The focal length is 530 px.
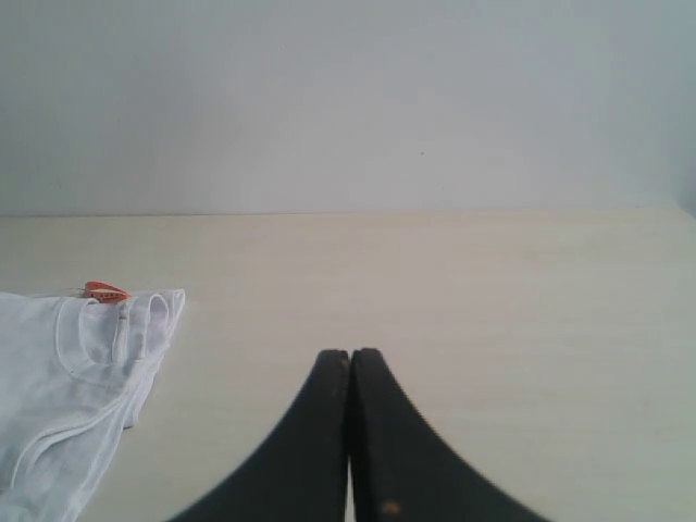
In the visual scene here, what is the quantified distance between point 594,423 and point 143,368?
13.72 inches

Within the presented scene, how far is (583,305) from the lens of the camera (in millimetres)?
526

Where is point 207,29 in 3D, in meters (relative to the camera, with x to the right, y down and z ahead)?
(-0.153, -0.231, 0.596)

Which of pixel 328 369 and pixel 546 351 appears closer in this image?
pixel 328 369

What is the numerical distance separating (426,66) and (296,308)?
0.314m

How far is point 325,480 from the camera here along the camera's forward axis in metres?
0.069

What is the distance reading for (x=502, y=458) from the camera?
1.190 feet

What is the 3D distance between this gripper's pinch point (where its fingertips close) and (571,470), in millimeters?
301

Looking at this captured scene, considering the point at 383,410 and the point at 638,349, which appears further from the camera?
the point at 638,349

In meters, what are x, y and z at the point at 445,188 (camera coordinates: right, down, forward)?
(0.129, -0.066, 0.697)

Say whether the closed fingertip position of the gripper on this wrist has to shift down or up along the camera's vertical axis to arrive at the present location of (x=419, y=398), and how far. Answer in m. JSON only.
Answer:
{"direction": "down", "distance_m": 0.088}

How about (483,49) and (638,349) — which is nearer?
(638,349)

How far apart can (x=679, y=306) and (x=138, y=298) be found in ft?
1.671

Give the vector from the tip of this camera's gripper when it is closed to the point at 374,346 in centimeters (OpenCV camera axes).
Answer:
(2.3, 6.0, 34.7)

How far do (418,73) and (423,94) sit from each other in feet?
0.083

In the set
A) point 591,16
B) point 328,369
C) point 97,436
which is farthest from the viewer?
point 591,16

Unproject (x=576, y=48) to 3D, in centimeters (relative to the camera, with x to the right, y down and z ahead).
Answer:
(25.6, -21.2, 60.1)

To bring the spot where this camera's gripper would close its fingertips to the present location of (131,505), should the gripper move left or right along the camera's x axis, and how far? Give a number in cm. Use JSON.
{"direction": "left", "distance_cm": 13.3}

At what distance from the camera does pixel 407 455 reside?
3.00 inches

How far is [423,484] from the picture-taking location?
0.068 meters

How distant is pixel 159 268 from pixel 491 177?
417mm

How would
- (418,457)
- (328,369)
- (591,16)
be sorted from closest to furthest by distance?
(418,457), (328,369), (591,16)

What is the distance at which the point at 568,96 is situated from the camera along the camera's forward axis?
0.630 m

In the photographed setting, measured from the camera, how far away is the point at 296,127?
65.3cm

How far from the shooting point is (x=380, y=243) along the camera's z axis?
63.8cm

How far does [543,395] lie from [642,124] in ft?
1.318

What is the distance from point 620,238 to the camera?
652 millimetres
